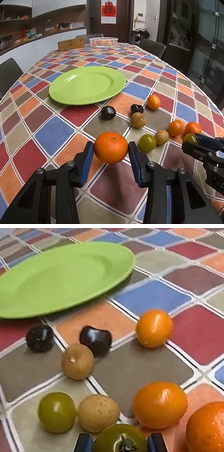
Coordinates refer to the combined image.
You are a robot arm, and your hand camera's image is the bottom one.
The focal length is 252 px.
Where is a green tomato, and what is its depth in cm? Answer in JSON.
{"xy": [120, 450], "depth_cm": 10.6}
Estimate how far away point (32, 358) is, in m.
0.234
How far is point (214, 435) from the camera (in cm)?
12.6
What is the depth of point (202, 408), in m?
0.140
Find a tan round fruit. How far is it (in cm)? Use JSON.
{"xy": [98, 412], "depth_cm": 15.8}
